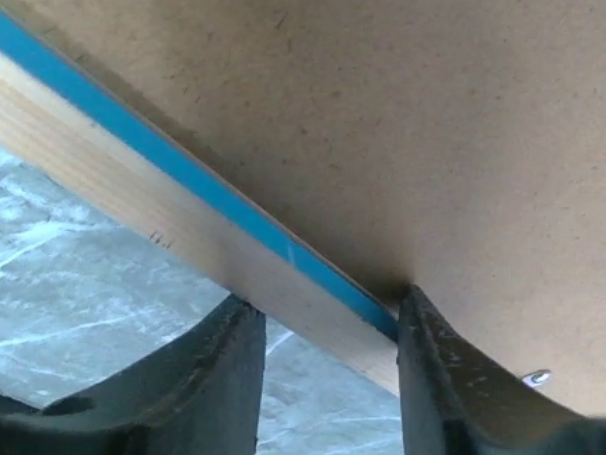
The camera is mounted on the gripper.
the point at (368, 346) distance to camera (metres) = 0.155
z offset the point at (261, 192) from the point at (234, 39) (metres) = 0.025
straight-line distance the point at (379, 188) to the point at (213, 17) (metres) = 0.049
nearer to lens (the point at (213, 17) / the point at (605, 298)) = point at (213, 17)
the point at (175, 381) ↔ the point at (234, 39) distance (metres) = 0.054
